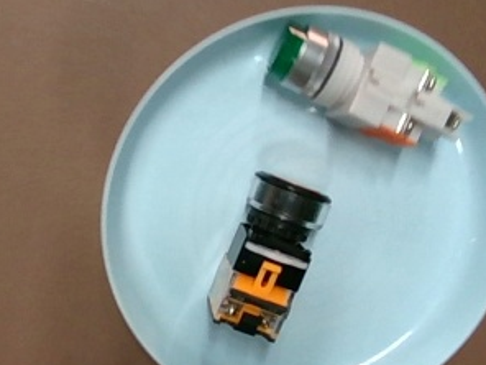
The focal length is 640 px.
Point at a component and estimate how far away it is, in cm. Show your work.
Position in the image: (265, 263)
Opposite edges: (238, 329), (296, 184)
Apparent size = √((296 − 238)² + (329 − 184)²) = 156 px
Real size ≈ 6.5 cm
Depth = focal length × real size / apparent size = 640 × 6.5 / 156 = 26.7 cm
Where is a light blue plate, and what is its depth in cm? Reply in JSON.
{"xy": [414, 242], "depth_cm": 29.5}
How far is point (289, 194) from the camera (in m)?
0.262
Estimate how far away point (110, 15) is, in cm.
27.4
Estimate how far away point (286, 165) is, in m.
0.287
